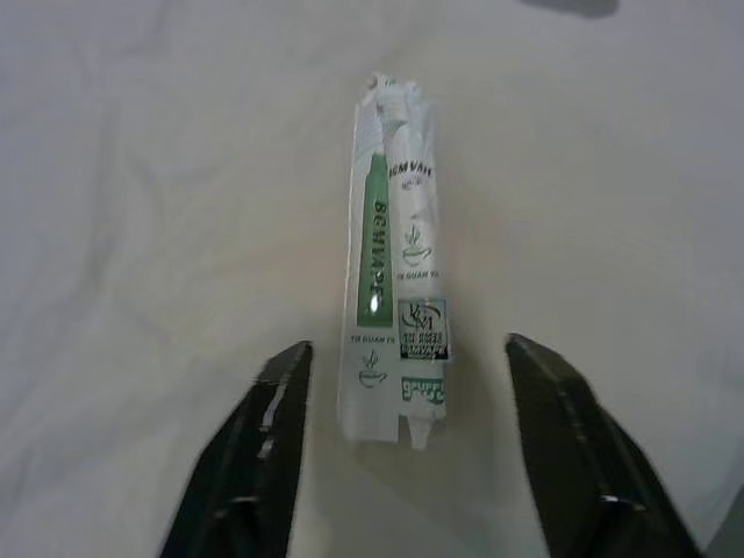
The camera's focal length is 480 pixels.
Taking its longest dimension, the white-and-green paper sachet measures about 131 mm.
